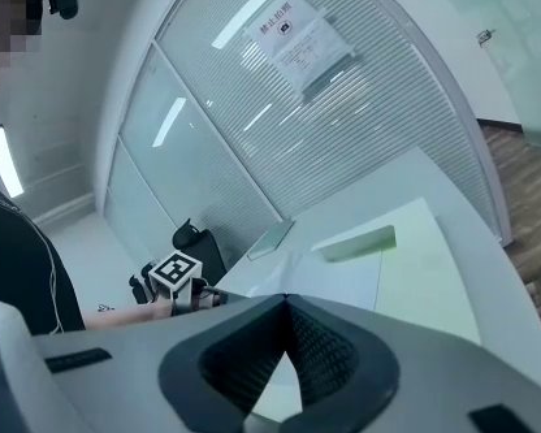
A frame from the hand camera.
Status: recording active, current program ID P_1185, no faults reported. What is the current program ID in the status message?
P_1185
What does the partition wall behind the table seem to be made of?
Glass panels
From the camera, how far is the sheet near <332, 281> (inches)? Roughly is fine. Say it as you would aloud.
fifteen inches
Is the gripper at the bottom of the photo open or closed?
It looks open
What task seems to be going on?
Someone seems to be using hand-held grippers to handle papers or a folder on a table.
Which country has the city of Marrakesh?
Morocco
